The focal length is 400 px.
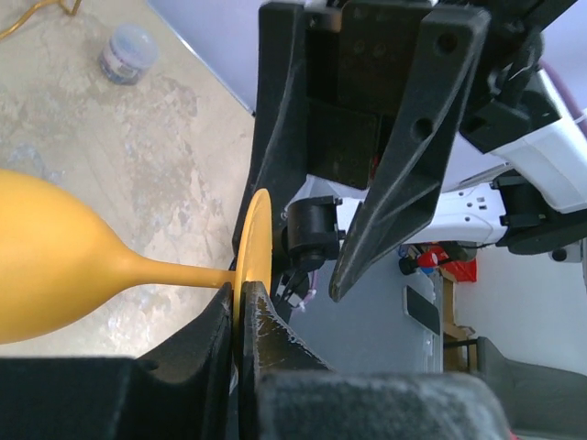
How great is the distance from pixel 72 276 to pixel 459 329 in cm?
267.4

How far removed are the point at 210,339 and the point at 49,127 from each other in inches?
17.45

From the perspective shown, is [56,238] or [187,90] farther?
[187,90]

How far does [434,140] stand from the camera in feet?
0.609

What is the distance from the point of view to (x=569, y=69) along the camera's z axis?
60.3 centimetres

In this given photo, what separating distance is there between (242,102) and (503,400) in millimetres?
2032

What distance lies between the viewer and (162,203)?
0.508m

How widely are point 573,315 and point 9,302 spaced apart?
109.40 inches

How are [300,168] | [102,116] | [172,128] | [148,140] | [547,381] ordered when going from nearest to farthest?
[300,168] < [102,116] < [148,140] < [172,128] < [547,381]

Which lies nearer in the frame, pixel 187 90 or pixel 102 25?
pixel 102 25

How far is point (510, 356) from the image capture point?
2344mm

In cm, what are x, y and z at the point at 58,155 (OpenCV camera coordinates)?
(-26.5, -7.3, 42.4)

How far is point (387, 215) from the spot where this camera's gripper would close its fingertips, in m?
0.077

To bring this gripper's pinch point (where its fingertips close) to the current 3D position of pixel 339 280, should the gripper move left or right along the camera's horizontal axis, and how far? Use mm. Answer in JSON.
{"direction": "right", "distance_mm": 38}

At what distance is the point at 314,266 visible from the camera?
518mm

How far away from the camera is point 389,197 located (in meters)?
0.176

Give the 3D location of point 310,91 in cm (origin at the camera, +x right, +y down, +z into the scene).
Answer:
(0.9, -6.8, 21.1)

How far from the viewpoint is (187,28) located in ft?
2.228

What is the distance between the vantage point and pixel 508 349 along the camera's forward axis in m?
2.375

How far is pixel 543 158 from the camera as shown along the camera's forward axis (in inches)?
13.66

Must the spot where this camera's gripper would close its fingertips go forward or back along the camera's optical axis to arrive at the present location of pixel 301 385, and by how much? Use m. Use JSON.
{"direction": "back", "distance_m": 0.113}

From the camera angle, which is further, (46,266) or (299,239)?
(299,239)

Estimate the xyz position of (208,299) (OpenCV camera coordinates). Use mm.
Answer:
(-112, 104, 511)

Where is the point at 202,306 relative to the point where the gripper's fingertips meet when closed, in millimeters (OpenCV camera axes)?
(-100, 85, 353)

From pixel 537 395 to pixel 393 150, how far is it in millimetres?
2386

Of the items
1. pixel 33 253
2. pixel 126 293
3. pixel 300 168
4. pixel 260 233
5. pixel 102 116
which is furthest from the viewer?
pixel 102 116

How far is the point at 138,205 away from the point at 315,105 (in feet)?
1.117
